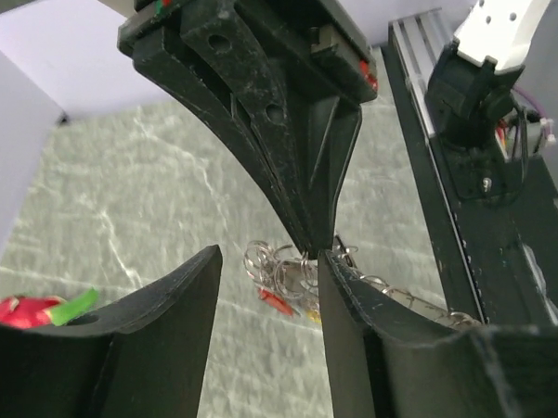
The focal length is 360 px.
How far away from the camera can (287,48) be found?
0.445 ft

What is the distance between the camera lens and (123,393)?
0.062 metres

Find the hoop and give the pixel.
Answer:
(409, 302)

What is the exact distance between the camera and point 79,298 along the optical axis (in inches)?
19.13

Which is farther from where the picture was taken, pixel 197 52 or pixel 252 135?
pixel 252 135

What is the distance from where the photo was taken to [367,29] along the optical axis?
67.8 centimetres

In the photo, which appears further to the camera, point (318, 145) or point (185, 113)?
point (185, 113)

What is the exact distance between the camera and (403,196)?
0.493 m

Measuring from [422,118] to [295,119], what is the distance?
451 mm

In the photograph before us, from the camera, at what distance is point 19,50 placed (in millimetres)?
685

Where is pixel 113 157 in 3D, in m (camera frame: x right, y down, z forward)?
(-0.313, -0.098, 0.689)

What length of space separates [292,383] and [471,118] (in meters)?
0.368

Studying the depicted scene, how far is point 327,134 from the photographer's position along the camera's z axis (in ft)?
0.563

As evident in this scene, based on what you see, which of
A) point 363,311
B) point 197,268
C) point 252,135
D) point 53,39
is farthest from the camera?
point 53,39

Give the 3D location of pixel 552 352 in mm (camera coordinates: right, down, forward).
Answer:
(24, 13, 31)

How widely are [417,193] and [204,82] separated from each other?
413 millimetres

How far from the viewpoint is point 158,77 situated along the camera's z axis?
138 mm

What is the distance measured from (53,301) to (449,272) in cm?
52.7
